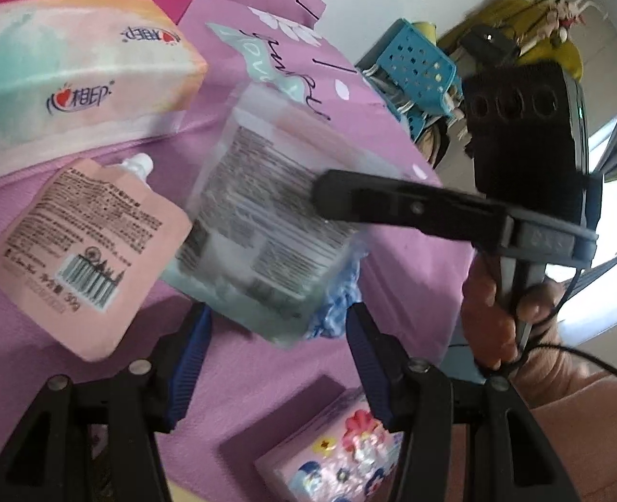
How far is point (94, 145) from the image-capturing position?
103 millimetres

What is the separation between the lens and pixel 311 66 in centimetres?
31.3

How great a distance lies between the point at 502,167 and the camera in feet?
0.472

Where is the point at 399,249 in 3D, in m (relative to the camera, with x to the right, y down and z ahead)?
(0.083, -0.001, 0.261)

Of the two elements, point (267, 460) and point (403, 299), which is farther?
point (403, 299)

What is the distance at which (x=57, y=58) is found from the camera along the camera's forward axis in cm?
5.7

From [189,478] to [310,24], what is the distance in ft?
2.117

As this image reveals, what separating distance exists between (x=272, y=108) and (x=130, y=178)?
0.066 m

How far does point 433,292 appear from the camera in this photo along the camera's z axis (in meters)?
0.269

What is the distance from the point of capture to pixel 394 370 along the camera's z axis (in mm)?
80

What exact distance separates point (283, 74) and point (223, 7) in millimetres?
139

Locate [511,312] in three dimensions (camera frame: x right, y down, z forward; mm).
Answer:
(128, 40, 151)

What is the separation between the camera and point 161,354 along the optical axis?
0.082 m

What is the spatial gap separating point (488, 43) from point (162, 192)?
45.45 inches

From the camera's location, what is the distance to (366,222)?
0.110 metres

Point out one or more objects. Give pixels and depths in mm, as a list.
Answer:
- small pink tissue packet (334, 467): 102 mm
- large tissue pack (55, 82): 60 mm
- blue checked scrunchie (339, 299): 142 mm
- pink spout pouch (89, 251): 83 mm
- blue basket (415, 58): 648 mm

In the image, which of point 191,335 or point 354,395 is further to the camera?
point 354,395

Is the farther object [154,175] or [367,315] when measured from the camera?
[154,175]
